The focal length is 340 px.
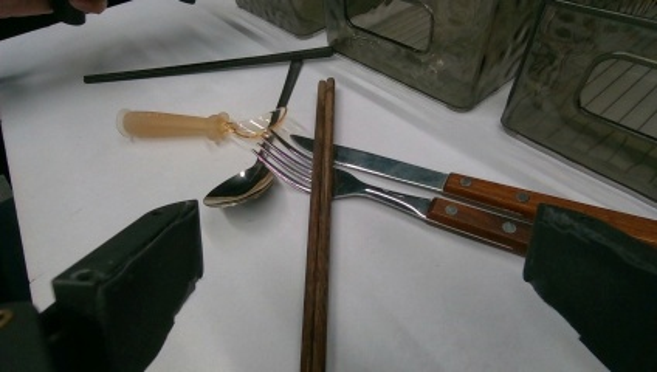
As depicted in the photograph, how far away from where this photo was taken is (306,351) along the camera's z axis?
136mm

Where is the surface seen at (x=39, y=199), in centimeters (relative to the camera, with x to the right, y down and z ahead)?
(-19.0, 0.8, 22.0)

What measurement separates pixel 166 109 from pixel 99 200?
0.096 m

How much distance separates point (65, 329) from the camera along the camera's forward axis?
0.053 m

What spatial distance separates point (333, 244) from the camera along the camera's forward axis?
171 mm

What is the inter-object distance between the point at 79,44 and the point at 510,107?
0.460 metres

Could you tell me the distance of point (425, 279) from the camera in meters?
0.152

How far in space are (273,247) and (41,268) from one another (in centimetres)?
13.0

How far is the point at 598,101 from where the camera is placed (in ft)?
0.703

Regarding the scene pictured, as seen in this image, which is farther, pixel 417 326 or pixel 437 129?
pixel 437 129

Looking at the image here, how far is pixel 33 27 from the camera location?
1.450 feet

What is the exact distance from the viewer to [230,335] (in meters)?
0.146

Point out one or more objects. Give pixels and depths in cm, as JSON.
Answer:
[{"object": "brown chopsticks", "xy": [318, 225], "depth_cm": 17.3}, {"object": "spoon", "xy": [239, 185], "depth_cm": 18.6}, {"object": "fork", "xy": [341, 185], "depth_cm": 19.1}]

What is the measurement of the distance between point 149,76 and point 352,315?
29.4cm

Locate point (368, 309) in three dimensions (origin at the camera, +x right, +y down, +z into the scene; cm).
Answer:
(1.8, 5.3, 14.7)

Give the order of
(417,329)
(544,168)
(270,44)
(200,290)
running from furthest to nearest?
1. (270,44)
2. (544,168)
3. (200,290)
4. (417,329)

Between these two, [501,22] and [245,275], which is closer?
[245,275]

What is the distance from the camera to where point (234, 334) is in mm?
146
